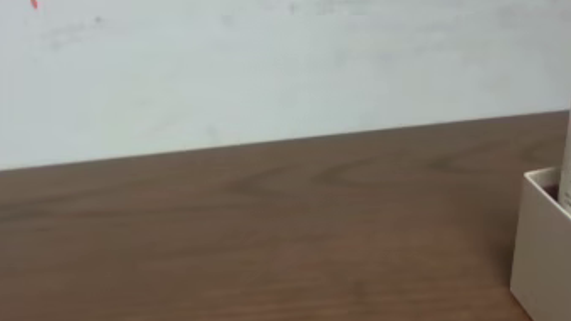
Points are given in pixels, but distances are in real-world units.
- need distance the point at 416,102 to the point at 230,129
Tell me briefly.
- Close to 211 mm.
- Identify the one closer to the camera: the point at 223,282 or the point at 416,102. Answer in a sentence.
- It looks like the point at 223,282 is nearer.
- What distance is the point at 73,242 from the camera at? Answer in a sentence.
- I'd estimate 485 mm.
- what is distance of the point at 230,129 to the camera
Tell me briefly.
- Close to 627 mm.
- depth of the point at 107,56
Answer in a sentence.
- The point at 107,56 sits about 589 mm away.
